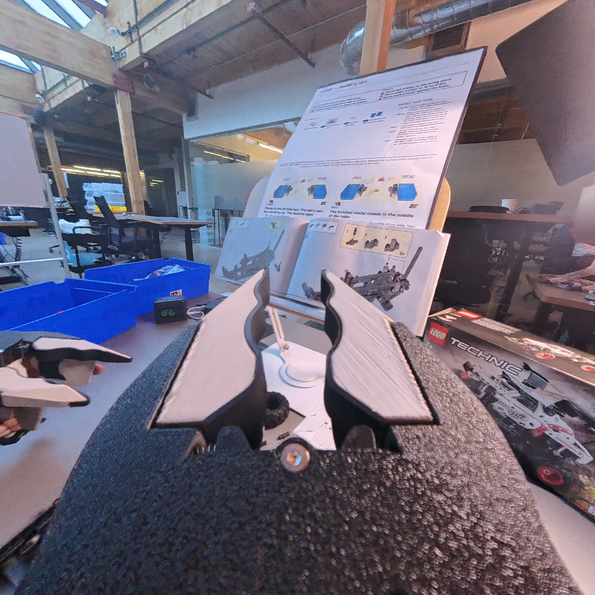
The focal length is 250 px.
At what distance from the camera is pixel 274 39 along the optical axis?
12.521 ft

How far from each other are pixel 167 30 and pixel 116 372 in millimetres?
5197

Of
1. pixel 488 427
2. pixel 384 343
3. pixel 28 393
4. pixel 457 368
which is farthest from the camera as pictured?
pixel 457 368

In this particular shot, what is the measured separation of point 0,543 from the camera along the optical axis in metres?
0.224

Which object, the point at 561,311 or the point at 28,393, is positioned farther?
the point at 561,311

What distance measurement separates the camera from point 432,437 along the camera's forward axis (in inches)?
2.34

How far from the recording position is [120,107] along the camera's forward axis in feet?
14.579

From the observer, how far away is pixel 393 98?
402 millimetres

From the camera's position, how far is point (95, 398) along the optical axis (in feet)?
1.297

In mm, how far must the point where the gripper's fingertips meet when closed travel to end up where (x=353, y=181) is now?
282

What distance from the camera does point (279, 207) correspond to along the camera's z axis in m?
0.435

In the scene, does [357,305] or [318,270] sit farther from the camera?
[318,270]

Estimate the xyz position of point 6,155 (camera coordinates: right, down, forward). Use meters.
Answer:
(-2.011, -0.984, 1.724)

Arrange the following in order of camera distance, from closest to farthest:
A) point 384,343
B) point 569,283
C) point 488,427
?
point 488,427, point 384,343, point 569,283

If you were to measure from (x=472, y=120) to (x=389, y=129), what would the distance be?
452.3cm

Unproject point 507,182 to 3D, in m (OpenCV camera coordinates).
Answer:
(2.435, -1.326, 2.891)

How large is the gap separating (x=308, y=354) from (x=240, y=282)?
0.706 feet

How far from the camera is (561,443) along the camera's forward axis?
0.278 m

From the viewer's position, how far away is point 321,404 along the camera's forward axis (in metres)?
0.397

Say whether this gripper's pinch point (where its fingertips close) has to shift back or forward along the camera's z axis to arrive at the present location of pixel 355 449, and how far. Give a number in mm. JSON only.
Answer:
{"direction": "back", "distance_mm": 96}

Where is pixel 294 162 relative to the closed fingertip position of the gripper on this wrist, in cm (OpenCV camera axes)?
(-0.5, -22.5, 29.0)

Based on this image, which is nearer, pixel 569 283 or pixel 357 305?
pixel 357 305

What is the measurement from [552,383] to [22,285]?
4.214 m

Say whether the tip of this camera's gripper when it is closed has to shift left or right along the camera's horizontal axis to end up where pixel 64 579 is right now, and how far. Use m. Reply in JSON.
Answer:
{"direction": "left", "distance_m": 0.035}

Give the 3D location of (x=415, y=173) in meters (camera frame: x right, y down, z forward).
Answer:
(0.155, -0.163, 0.328)

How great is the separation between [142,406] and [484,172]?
4023mm

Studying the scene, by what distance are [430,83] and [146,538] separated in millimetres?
547
